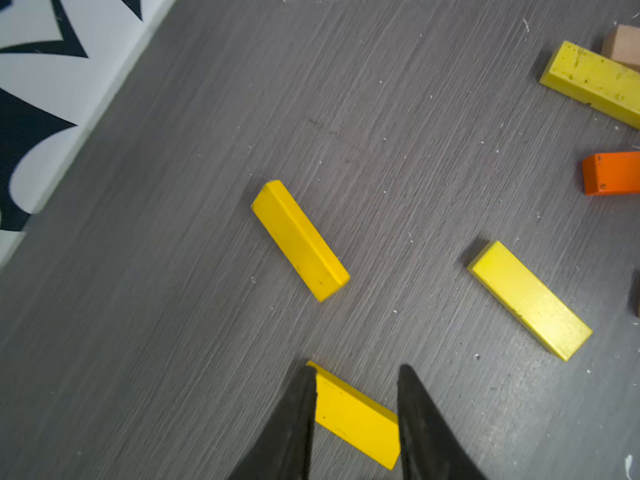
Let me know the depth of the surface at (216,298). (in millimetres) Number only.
247

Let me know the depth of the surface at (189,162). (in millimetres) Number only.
267

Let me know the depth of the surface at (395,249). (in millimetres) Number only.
218

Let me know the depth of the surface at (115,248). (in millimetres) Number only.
275

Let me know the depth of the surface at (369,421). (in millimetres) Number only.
197

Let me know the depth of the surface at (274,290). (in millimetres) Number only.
237

